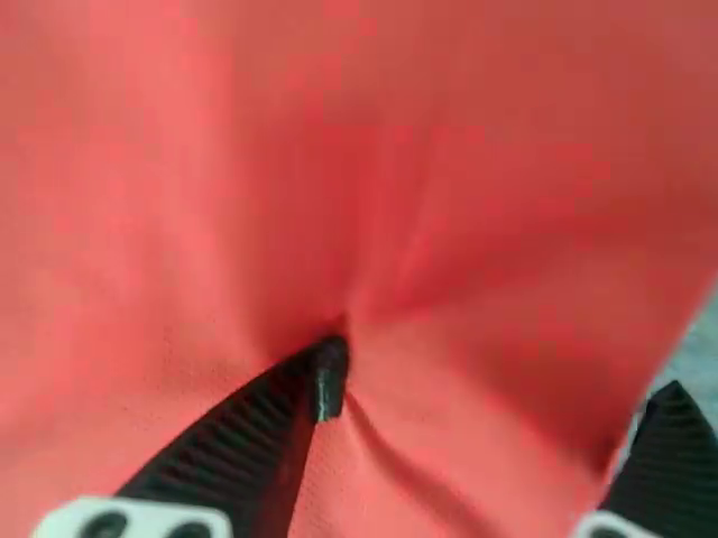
If I'm looking through this camera, how far away is the surface at 239,411? Measure in mm. Answer in a sentence. From the look of it, the surface at 239,411 is 101 mm from the camera.
At what distance from the camera does the surface at 198,487 appear? Measure in mm. Answer in a sentence. The estimated depth of the surface at 198,487 from the camera is 82 mm.
The surface at 198,487 is how far from the surface at 204,478? Measure in mm. Answer in a sentence. A straight line from the surface at 204,478 to the surface at 198,487 would be 2 mm long.
Of the surface at 110,479 and the surface at 608,520, which has the smaller depth? Answer in a sentence. Comparing the surface at 110,479 and the surface at 608,520, the smaller distance from the camera belongs to the surface at 608,520.
What is the depth value of the surface at 220,420? Measure in mm. Answer in a sentence. The estimated depth of the surface at 220,420 from the camera is 97 mm.
Estimate depth: the surface at 204,478. Measure in mm. Answer in a sentence. The z-distance from the camera to the surface at 204,478 is 84 mm.
Work out how far the surface at 277,385 is from the camera's viewpoint. Measure in mm. Answer in a sentence. The surface at 277,385 sits 111 mm from the camera.
Straight-line distance, the surface at 110,479 to the surface at 220,420? Measure in mm. Answer in a sentence. The distance from the surface at 110,479 to the surface at 220,420 is 90 mm.
